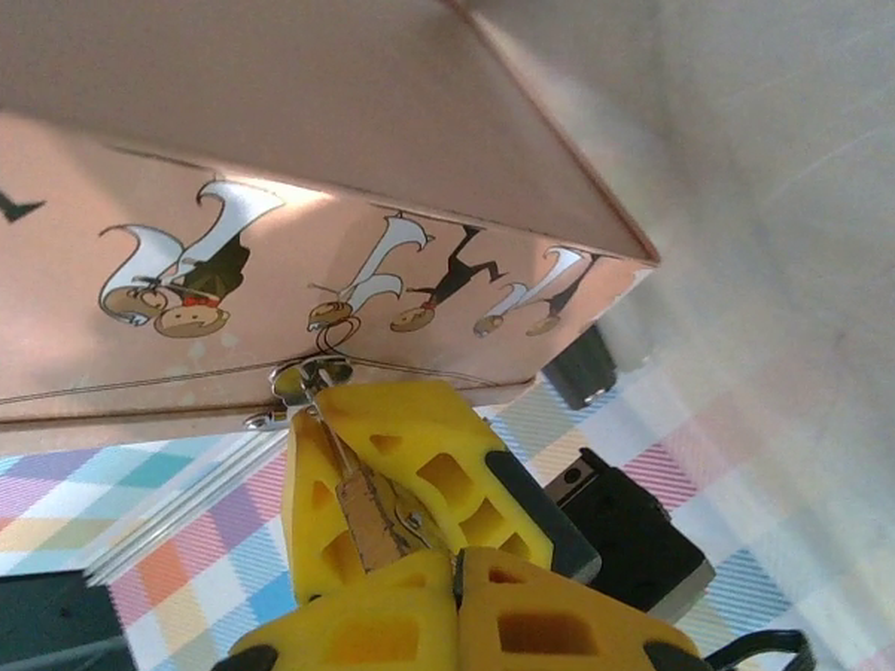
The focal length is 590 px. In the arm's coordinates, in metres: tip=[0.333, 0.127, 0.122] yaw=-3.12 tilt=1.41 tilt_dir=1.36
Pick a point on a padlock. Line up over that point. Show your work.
Padlock: at (367, 518)
Spot straight below the gripper: right of the image
Offset right in the image ≈ -0.013 m
Offset up in the image ≈ -0.013 m
Image right, in the arm's axes = (cos(yaw), sin(yaw)) = (cos(-3.12), sin(-3.12)) = (-1.000, -0.022)
Image up, in the arm's axes = (-sin(yaw), cos(yaw)) = (0.022, -1.000)
Move = offset right × image right + offset up × image up = -0.013 × (-1.000, -0.022) + (-0.013) × (0.022, -1.000) = (0.013, 0.013) m
Goal = tip + move = (0.333, 0.127) + (0.013, 0.013) = (0.346, 0.140) m
Length of the move = √(0.013² + 0.013²) = 0.018 m
Lined up already (within 0.02 m)? 0.018 < 0.02, so yes
